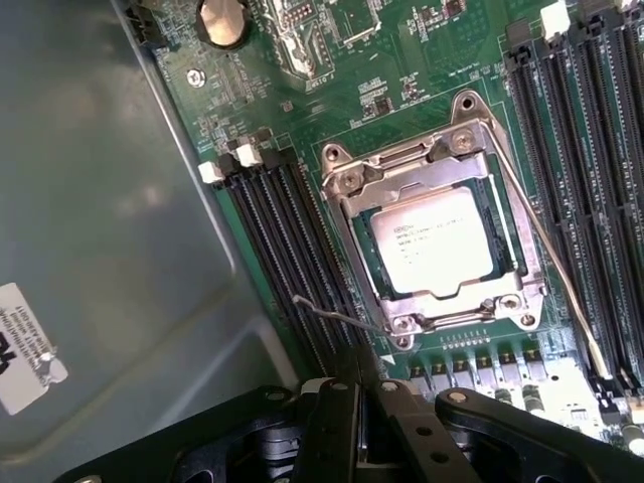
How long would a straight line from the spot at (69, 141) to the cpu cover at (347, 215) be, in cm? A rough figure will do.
About 10 centimeters.
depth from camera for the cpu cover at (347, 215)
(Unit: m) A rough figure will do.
Somewhere near 0.17 meters.
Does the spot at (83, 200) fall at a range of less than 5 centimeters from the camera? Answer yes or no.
no
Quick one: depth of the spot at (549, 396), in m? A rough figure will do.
Looks like 0.18 meters.
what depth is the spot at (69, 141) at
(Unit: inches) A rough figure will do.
I'd estimate 5 inches.
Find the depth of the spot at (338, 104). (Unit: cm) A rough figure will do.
I'd say 16 centimeters.
